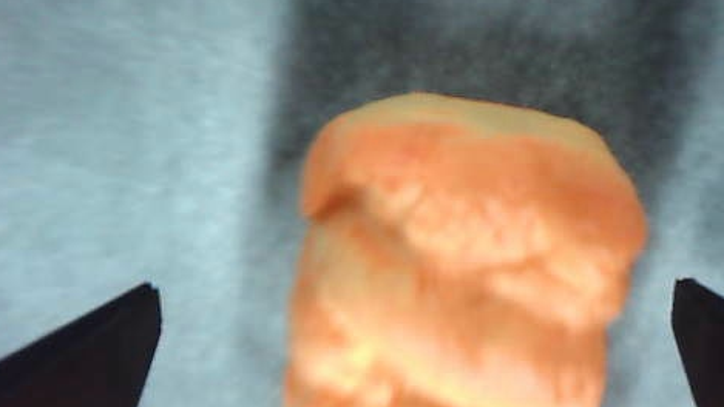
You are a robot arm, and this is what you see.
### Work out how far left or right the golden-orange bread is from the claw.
Right: 0.007 m.

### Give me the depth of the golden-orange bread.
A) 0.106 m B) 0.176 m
A)

